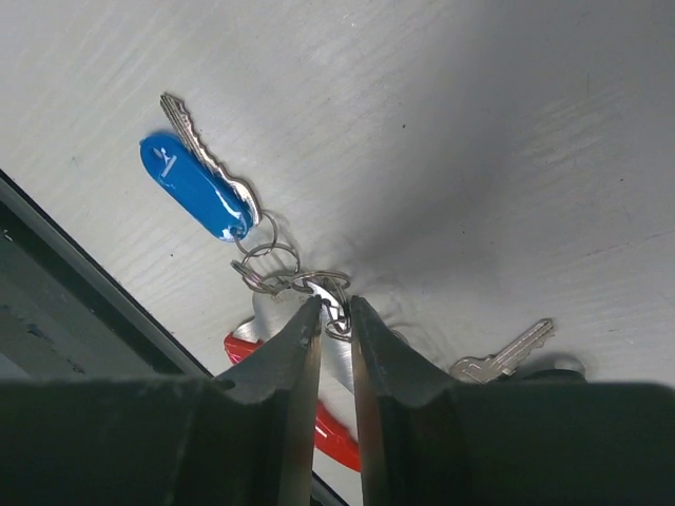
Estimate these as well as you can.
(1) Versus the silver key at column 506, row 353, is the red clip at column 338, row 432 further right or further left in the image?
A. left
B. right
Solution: A
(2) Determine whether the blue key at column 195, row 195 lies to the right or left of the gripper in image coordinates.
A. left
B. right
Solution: A
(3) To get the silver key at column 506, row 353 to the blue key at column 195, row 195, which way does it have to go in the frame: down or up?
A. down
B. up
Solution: B
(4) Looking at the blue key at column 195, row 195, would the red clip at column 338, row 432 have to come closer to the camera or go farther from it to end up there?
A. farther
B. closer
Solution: B
